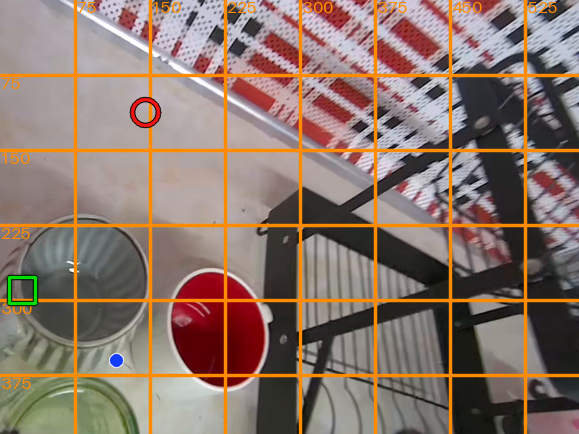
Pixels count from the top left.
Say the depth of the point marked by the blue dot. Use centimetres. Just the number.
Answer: 28.3
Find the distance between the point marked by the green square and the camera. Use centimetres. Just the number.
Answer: 20.0
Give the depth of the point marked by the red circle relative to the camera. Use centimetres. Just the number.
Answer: 40.9
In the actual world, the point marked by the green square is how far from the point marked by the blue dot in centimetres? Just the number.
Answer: 10.8
